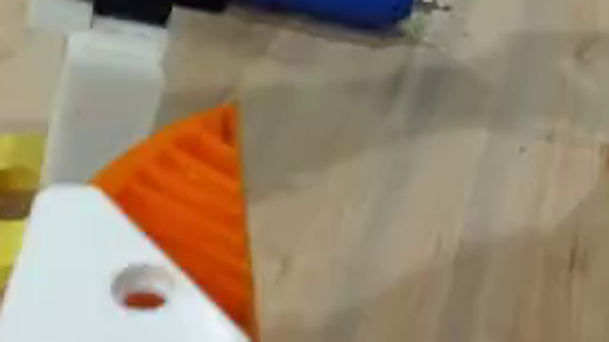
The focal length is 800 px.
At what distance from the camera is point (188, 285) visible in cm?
13.5

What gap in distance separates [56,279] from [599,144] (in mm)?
403

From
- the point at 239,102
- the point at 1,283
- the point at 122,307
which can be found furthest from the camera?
the point at 239,102

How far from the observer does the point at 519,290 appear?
0.384 meters

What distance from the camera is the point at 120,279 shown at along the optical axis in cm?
13.4

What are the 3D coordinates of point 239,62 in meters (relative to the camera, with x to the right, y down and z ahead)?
(-0.041, -0.068, 0.496)

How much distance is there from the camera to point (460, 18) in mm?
567

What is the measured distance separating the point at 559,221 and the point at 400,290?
0.101 m

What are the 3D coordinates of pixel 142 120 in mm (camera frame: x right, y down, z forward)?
(-55, -17, 267)

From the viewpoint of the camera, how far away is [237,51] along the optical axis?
505 mm

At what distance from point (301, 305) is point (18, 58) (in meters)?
0.242

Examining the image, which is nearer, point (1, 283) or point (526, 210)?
point (1, 283)

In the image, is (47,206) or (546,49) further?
(546,49)

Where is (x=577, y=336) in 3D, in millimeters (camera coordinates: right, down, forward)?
(118, 71, 368)

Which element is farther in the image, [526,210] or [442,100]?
[442,100]

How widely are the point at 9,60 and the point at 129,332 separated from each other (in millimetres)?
390

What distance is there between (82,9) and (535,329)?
0.237 metres

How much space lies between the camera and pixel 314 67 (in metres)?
0.501

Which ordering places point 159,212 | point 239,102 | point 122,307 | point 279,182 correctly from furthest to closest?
1. point 239,102
2. point 279,182
3. point 159,212
4. point 122,307

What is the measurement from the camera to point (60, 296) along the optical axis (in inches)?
5.03

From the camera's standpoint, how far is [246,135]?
1.453 feet

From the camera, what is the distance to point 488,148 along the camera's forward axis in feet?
1.507

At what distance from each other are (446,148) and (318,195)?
86mm
